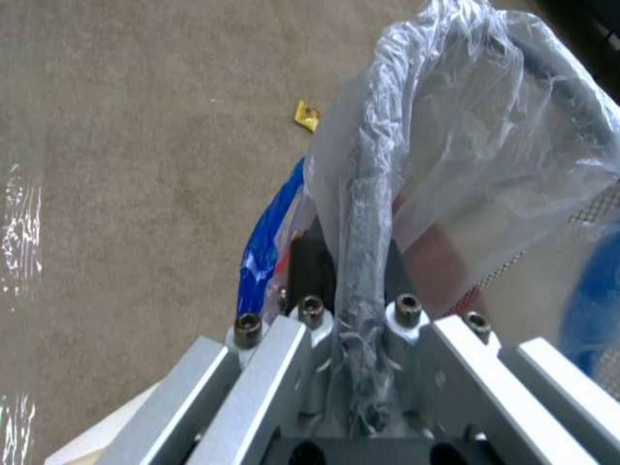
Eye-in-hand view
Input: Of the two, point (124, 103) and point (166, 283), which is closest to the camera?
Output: point (166, 283)
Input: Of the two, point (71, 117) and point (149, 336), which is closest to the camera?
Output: point (149, 336)
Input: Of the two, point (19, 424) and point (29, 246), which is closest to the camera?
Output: point (19, 424)
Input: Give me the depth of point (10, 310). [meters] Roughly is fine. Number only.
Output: 0.38
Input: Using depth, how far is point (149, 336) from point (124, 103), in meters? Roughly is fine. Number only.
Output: 0.33
